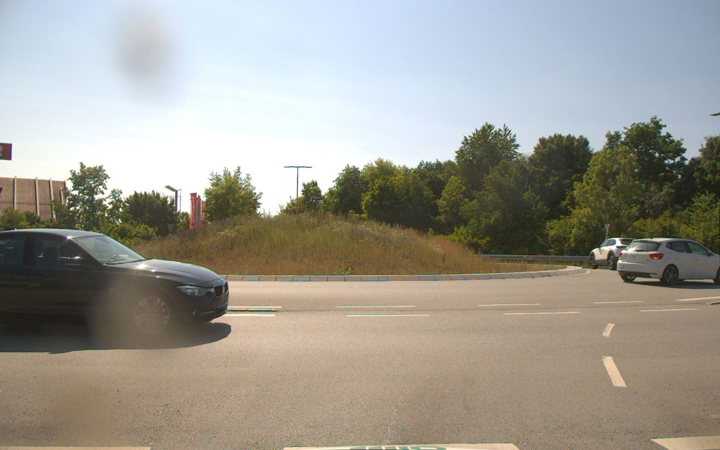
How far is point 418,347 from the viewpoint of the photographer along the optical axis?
25.5 ft

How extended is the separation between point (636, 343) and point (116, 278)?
277 inches

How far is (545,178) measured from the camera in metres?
67.7

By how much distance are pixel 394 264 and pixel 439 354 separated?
16.8 meters

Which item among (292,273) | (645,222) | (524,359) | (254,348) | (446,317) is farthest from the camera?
(645,222)

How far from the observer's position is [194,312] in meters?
8.90

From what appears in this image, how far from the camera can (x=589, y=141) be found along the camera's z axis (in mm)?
68938

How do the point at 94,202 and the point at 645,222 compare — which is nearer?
the point at 645,222

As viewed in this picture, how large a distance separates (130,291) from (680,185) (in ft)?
202

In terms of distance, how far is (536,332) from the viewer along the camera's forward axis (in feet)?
29.6

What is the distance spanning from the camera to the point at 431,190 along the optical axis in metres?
71.4

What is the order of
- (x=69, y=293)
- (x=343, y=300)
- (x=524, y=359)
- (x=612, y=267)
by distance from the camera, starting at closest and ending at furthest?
1. (x=524, y=359)
2. (x=69, y=293)
3. (x=343, y=300)
4. (x=612, y=267)

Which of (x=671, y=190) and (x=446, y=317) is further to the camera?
(x=671, y=190)

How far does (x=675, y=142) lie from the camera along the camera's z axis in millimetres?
61082

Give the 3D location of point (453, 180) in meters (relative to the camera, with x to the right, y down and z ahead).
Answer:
(9.83, -4.34, 68.01)

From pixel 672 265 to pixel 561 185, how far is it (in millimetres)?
48094

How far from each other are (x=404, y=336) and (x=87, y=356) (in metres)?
4.07

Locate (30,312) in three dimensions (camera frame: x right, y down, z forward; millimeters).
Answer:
(-4606, 1193, 8317)

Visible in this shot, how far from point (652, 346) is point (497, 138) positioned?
70007mm

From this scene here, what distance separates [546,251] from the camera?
50.9m

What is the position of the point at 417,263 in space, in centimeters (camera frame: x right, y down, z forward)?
(212, 161, 2460)

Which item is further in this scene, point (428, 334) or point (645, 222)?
point (645, 222)

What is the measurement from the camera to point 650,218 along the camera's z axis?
4840 centimetres
